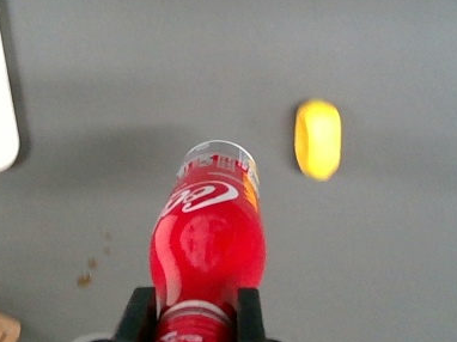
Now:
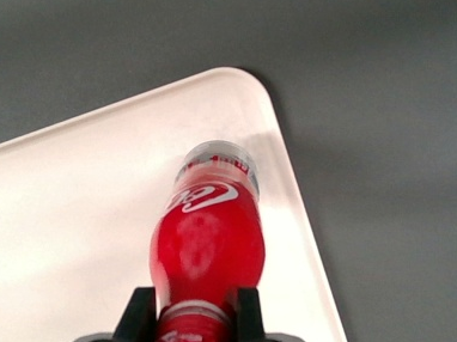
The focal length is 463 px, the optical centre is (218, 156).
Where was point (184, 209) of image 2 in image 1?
moved
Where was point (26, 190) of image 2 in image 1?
out of view
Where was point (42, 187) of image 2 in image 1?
out of view
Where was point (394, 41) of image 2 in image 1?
out of view
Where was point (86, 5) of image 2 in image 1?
out of view
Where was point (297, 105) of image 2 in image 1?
out of view
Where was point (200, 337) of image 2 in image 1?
moved
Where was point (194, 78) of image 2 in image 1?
out of view
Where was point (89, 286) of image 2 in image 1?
out of view
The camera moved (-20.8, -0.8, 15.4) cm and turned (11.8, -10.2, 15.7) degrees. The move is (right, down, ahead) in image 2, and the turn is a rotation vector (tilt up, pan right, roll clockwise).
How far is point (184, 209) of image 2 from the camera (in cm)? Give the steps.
Match in image 1: it moved, so can't triangulate
Depth by eye ≈ 18.5 cm
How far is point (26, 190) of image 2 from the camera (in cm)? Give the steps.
Match in image 1: out of view, so can't triangulate
Depth by eye ≈ 37.6 cm
